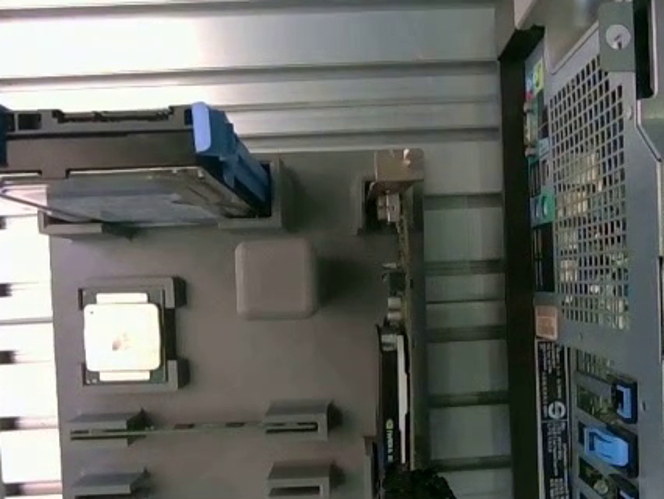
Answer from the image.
Input: Is the grey tray near (198, 345) less than 80 cm out from the lens?
A. No
B. Yes
Output: B. Yes
Input: Could you estimate how far the gpu near (392, 375) is from the camera?
A. 28.4 cm
B. 13.9 cm
C. 6.8 cm
Output: A. 28.4 cm
Input: Which has the larger distance to the camera, the surface at (513, 92) or the surface at (558, 278)?
A. the surface at (513, 92)
B. the surface at (558, 278)
Output: A. the surface at (513, 92)
Input: Tell me the distance from the viewpoint to the surface at (145, 459).
A. 136.8 cm
B. 36.2 cm
C. 70.3 cm
Output: B. 36.2 cm
Input: closer one? the surface at (142, 138) / the surface at (161, 339)
A. the surface at (161, 339)
B. the surface at (142, 138)
Output: B. the surface at (142, 138)
